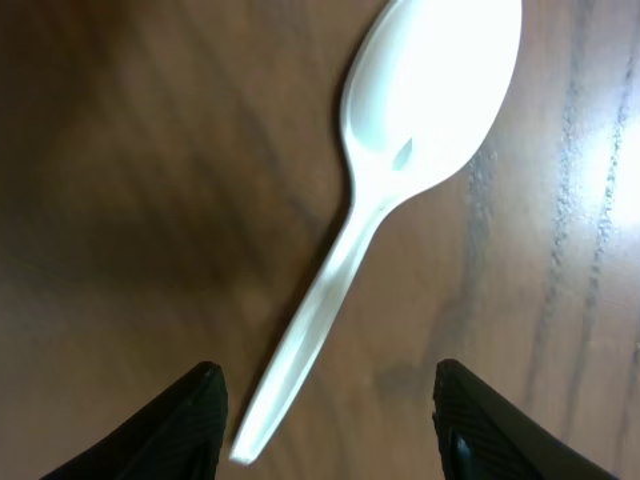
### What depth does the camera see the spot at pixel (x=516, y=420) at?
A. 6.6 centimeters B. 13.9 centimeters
A

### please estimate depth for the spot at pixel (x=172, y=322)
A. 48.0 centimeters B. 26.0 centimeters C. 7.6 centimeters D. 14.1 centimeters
D

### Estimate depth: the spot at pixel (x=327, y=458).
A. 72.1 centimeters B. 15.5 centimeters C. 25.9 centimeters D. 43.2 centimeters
B

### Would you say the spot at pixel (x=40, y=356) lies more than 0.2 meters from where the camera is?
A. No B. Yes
A

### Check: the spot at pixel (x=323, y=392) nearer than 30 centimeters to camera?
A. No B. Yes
B

